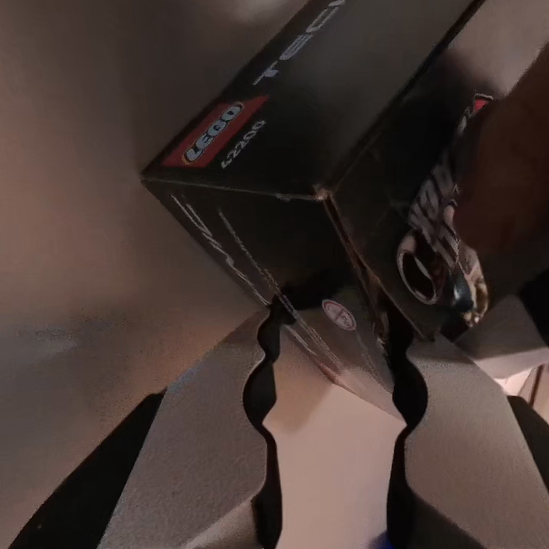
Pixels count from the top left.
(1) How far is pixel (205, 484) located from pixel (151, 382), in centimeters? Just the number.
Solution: 9.9
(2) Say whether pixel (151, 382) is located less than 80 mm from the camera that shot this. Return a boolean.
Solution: False
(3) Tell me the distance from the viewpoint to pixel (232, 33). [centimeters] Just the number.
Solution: 16.1
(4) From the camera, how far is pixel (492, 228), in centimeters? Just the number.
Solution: 8.4
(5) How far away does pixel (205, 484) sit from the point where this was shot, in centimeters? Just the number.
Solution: 6.9
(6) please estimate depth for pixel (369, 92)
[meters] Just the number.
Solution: 0.098
